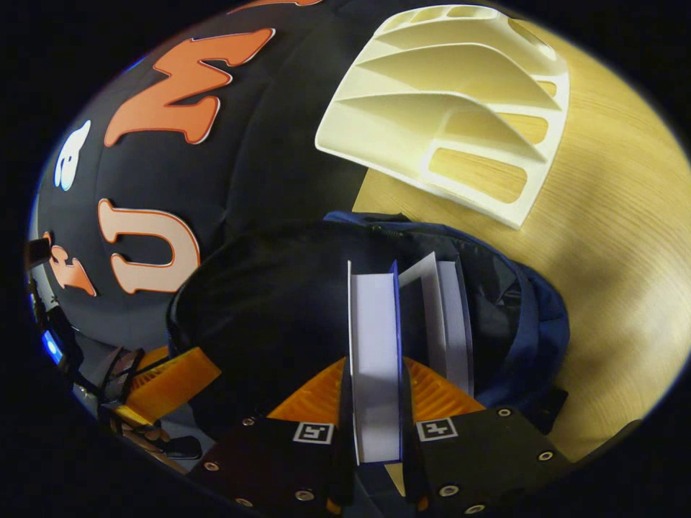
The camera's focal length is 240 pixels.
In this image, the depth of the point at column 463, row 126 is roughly 0.237 m.
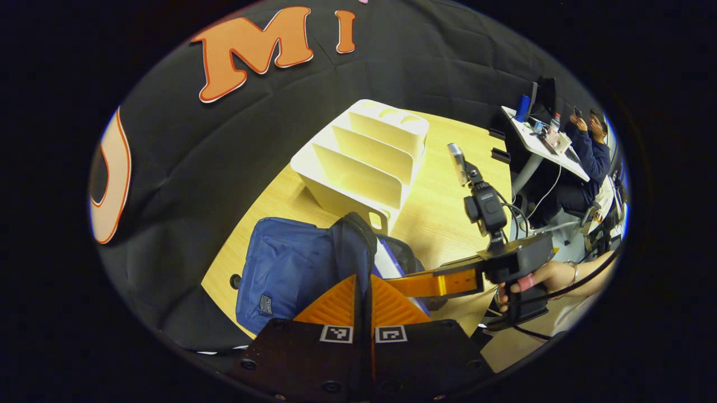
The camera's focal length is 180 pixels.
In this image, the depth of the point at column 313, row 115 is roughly 0.596 m.
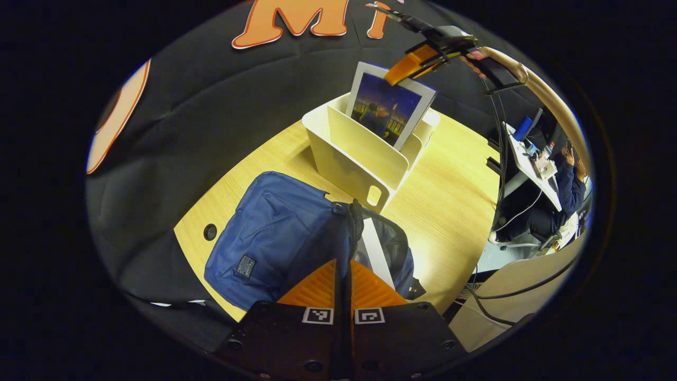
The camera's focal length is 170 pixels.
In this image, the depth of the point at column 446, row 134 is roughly 0.578 m.
